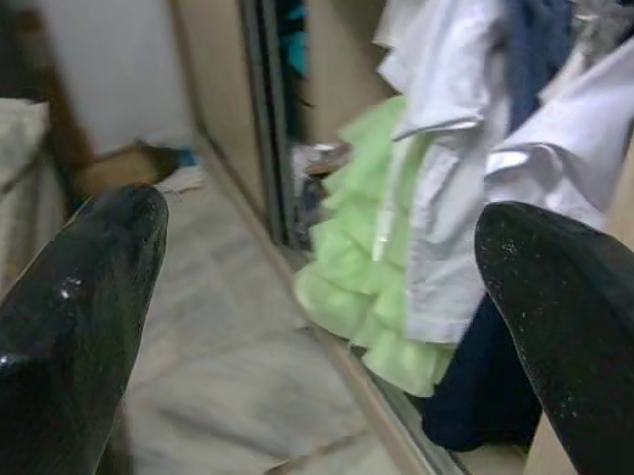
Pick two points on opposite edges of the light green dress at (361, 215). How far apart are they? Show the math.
Actual size ≈ 36.3 cm
Opposite edges: (350, 125), (381, 377)
Size in the image = √((381 - 350)² + (377 - 125)²) = 254 px
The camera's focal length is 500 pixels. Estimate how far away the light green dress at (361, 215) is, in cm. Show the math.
Depth = focal length · actual size / size in the image = 500 · 36.3 / 254 = 71.5 cm
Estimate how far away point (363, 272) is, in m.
0.743
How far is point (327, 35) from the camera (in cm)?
98.2
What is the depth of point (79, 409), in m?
0.065
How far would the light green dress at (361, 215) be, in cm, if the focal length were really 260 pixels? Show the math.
Depth = focal length · actual size / size in the image = 260 · 36.3 / 254 = 37.2 cm
